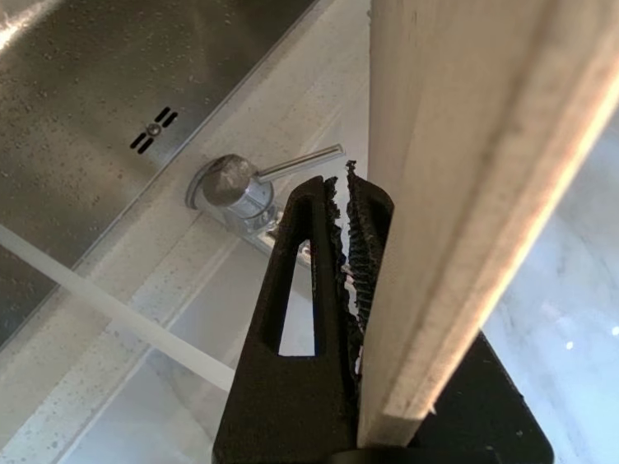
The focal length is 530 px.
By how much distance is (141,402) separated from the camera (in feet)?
1.712

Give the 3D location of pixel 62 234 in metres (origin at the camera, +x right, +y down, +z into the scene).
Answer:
(-0.234, 0.002, 0.498)

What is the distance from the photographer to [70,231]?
499mm

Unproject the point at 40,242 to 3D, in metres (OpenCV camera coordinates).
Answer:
(-0.253, 0.010, 0.494)

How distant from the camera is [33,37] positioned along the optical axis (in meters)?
0.562

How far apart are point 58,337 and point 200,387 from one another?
0.466 feet

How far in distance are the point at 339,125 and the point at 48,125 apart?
31.6 cm

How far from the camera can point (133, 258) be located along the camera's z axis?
0.520 m

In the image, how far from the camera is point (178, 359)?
0.539 m

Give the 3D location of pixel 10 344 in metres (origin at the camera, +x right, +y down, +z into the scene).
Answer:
(-0.258, 0.097, 0.453)

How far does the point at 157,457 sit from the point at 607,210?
0.521 meters

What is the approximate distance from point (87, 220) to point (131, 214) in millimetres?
41

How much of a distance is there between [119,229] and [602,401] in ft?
1.571

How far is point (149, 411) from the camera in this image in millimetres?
519

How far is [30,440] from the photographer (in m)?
0.502

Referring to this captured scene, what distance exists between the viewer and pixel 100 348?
1.747 ft

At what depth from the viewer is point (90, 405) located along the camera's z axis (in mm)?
516

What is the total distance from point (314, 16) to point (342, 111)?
0.368ft
